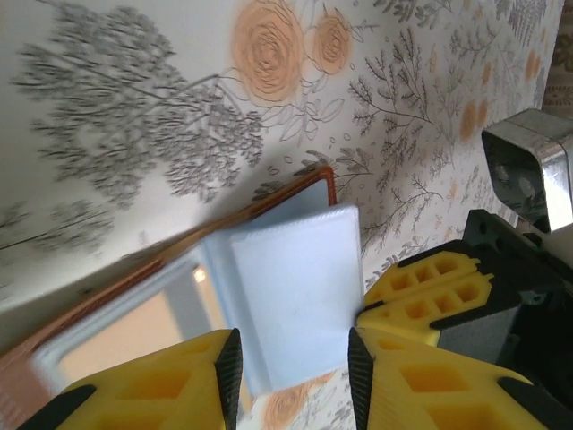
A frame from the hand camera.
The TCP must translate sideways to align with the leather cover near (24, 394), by 8.3 centimetres to the left.
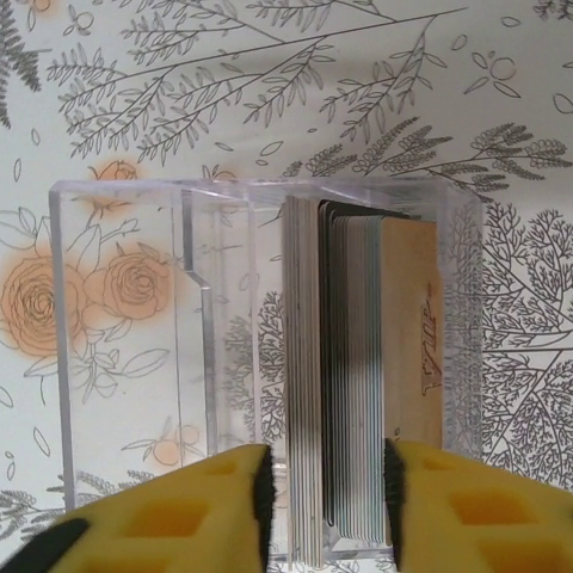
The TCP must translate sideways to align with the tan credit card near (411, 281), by 2.0 centimetres to the right.
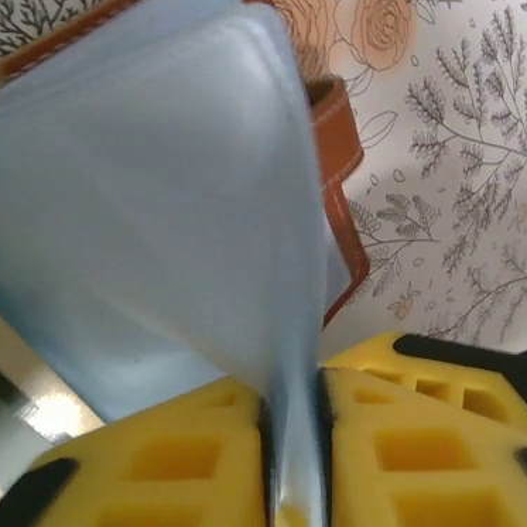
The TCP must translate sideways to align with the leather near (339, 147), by 1.2 centimetres to the right.
